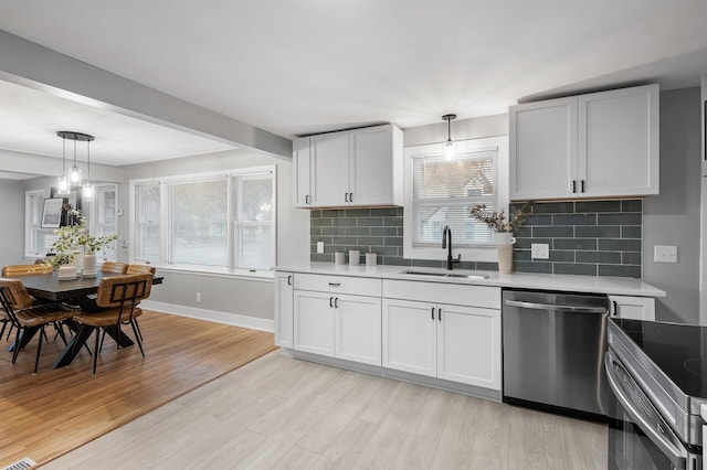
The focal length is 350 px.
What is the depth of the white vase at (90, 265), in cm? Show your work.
Opposite edges: (89, 253), (89, 277)
Physical span ≈ 26.9 cm
Span in pixels = 277 − 253 = 24 px
Depth = focal length × physical span ÷ span in pixels = 350 × 26.9 ÷ 24 = 392.3 cm
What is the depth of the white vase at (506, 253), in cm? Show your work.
Opposite edges: (505, 231), (505, 274)
Physical span ≈ 36.4 cm
Span in pixels = 274 − 231 = 43 px
Depth = focal length × physical span ÷ span in pixels = 350 × 36.4 ÷ 43 = 296.3 cm
